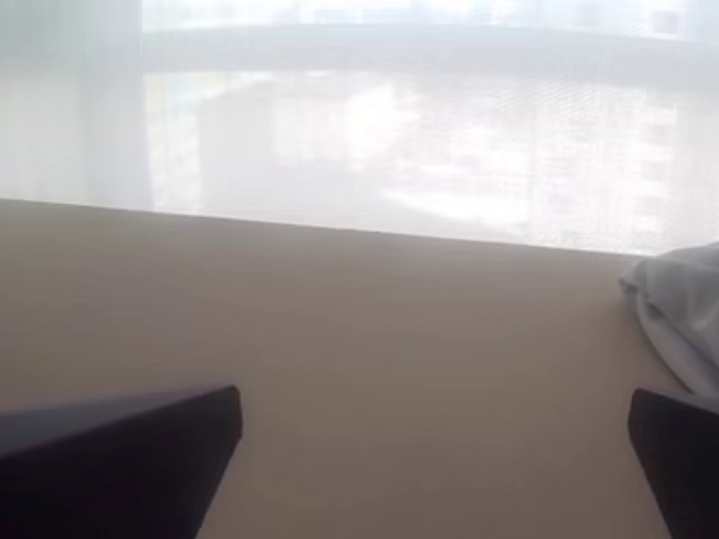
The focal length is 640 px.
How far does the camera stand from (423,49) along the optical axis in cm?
72.8

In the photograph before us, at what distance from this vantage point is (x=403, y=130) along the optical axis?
774 millimetres

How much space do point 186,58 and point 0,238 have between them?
36.4cm

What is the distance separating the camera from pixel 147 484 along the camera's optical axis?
0.253 ft

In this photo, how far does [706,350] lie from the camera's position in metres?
0.330

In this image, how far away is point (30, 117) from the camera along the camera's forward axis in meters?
0.942

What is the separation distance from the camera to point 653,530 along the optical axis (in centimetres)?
23.8

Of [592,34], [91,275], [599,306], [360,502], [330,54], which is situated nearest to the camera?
[360,502]

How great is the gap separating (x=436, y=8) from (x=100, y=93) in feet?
1.697

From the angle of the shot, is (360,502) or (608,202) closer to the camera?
(360,502)

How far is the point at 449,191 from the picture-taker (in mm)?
782

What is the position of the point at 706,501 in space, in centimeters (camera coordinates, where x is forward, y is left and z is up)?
(7.5, -4.8, -3.3)

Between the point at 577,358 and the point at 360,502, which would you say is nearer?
the point at 360,502

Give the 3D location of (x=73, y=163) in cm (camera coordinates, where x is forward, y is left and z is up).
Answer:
(94.7, 46.6, 16.3)

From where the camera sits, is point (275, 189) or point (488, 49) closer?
point (488, 49)

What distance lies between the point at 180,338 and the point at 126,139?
1.924ft

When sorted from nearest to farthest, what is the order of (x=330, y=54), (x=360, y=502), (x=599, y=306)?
1. (x=360, y=502)
2. (x=599, y=306)
3. (x=330, y=54)

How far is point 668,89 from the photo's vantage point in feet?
2.116

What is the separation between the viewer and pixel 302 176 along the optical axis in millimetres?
837

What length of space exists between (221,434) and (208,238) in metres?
0.507

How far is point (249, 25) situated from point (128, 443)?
0.789 meters

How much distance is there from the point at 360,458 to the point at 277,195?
1.966 feet

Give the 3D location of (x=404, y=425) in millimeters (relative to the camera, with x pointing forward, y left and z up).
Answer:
(326, -23, -81)
